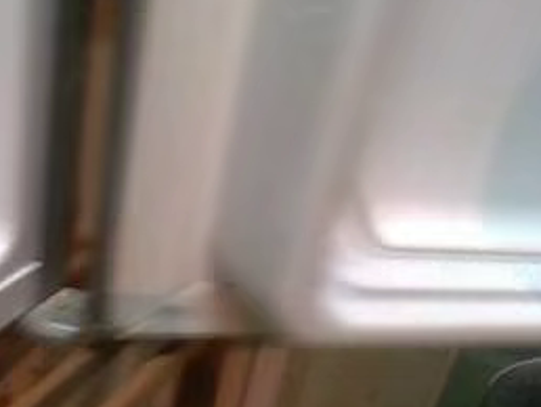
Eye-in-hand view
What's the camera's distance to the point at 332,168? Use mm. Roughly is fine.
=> 311 millimetres
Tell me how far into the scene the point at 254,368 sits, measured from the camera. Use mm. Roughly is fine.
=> 516 millimetres
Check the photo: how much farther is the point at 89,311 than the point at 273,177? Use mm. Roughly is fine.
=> 52 millimetres
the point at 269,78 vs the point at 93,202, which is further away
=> the point at 93,202
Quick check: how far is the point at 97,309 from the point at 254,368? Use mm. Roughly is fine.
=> 162 millimetres
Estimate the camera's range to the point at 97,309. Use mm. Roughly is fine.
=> 379 millimetres
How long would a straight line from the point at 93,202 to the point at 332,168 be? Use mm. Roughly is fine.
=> 114 millimetres
